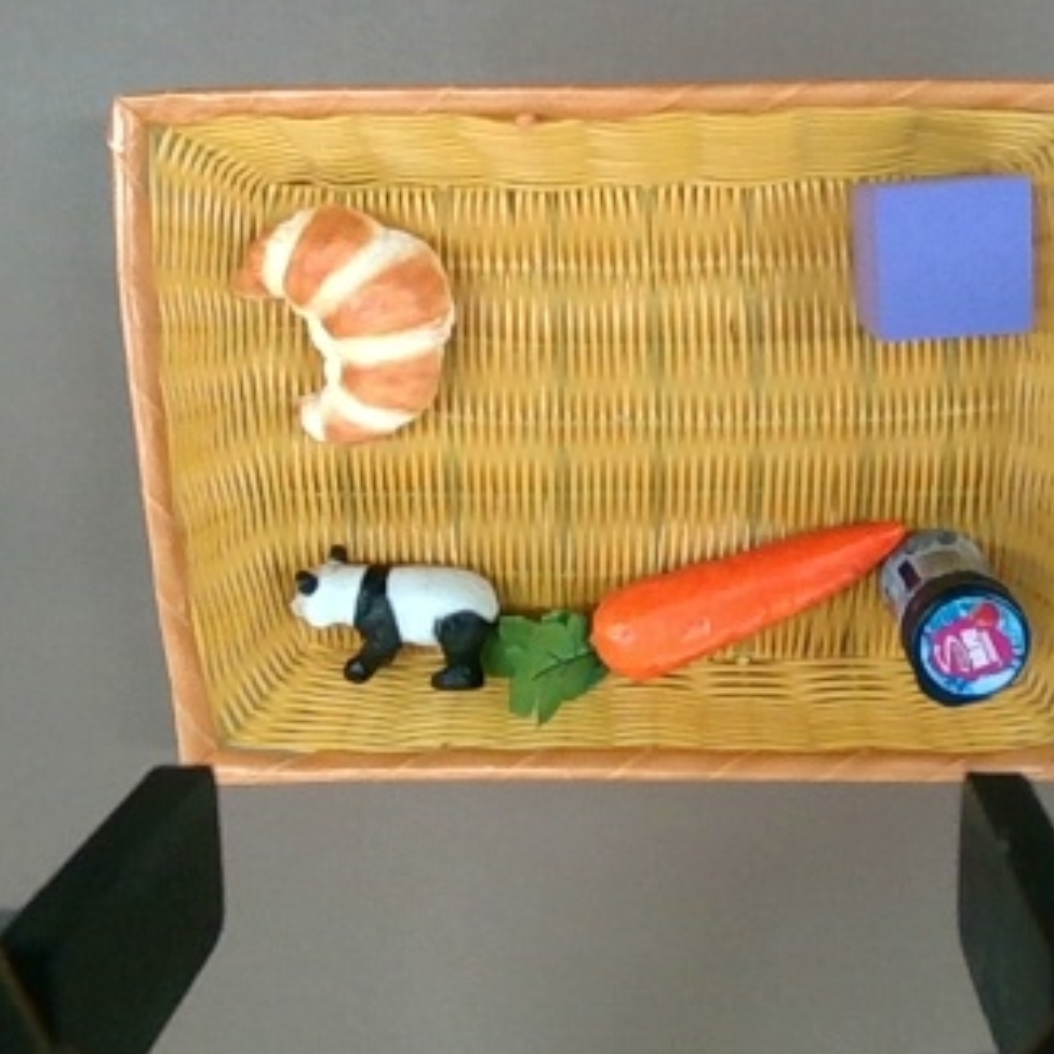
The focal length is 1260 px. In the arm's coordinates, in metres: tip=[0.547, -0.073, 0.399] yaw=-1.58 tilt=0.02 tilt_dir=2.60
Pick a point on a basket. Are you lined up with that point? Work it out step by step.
Basket: at (669, 390)
Spot straight below the gripper: (657, 414)
Offset right in the picture ≈ 0.006 m
Offset up in the picture ≈ 0.011 m
Picture right, in the arm's axes = (cos(yaw), sin(yaw)) = (cos(-1.58), sin(-1.58)) = (-0.009, -1.000)
Picture up, in the arm's axes = (-sin(yaw), cos(yaw)) = (1.000, -0.009)
Move = offset right · picture right + offset up · picture up = 0.006 · (-0.009, -1.000) + 0.011 · (1.000, -0.009) = (0.011, -0.006) m
New position = tip + move = (0.547, -0.073) + (0.011, -0.006) = (0.558, -0.079) m
Length of the move = √(0.011² + (-0.006)²) = 0.013 m
Lined up (within 0.02 m)? 0.013 < 0.02, so yes
